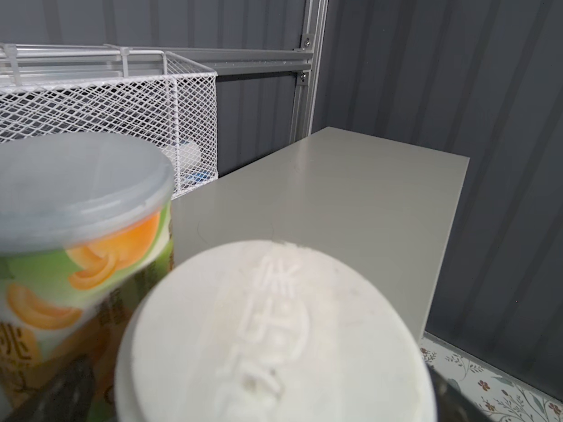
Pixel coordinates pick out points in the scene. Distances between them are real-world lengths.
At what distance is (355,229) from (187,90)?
177mm

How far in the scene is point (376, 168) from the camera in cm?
38.4

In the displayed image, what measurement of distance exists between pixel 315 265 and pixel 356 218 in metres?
0.192

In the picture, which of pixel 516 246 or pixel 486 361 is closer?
pixel 516 246

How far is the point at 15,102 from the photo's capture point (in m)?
0.150

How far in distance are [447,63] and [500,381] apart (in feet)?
1.671

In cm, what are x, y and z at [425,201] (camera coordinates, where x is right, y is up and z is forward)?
(13.6, 0.9, 31.6)

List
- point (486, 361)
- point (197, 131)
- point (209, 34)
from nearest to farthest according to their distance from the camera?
point (197, 131) < point (209, 34) < point (486, 361)

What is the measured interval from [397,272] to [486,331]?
56.3 cm

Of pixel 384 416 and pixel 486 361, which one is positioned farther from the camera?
pixel 486 361

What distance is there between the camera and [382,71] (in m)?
0.582

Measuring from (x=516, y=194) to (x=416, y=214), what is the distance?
363mm

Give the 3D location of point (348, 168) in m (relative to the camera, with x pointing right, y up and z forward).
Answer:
(0.077, 0.048, 0.376)

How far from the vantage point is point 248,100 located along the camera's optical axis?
1.728 feet

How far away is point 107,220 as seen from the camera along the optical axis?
83 mm

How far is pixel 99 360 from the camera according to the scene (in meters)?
0.099

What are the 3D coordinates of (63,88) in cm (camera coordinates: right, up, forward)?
(-13.1, 6.9, 16.6)

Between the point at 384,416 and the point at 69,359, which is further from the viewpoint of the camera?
the point at 69,359

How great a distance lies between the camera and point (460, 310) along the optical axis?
663 mm

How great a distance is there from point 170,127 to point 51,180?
0.172m

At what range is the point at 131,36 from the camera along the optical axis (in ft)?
1.025

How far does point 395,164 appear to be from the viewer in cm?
40.2

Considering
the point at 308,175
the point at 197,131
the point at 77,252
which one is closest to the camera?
the point at 77,252
